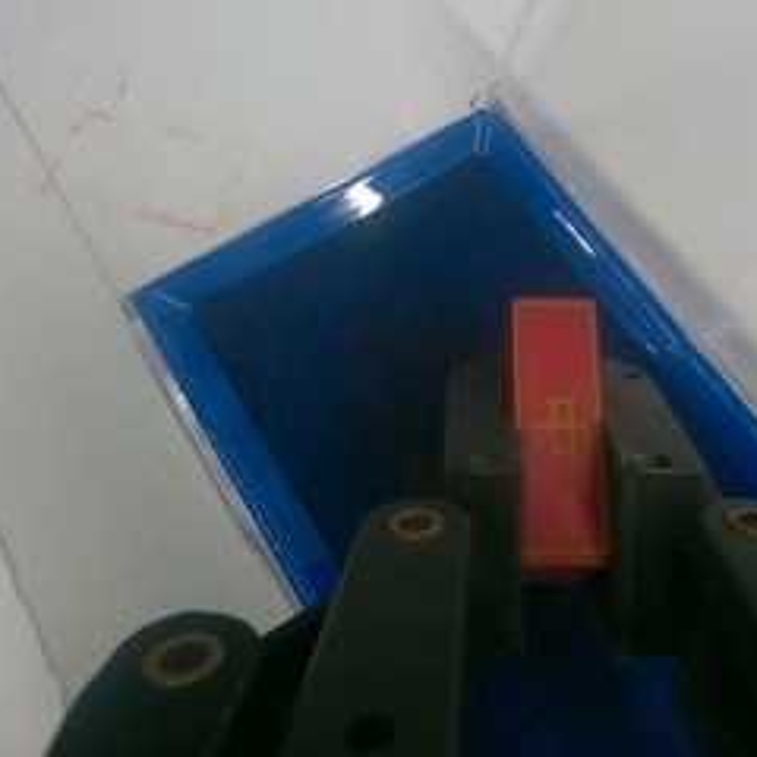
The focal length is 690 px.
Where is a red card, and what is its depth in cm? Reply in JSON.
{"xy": [559, 427], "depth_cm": 8.8}
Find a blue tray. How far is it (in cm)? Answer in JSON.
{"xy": [272, 332], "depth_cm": 12.6}
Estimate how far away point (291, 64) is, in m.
0.167
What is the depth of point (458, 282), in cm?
13.1
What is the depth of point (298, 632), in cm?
6.7
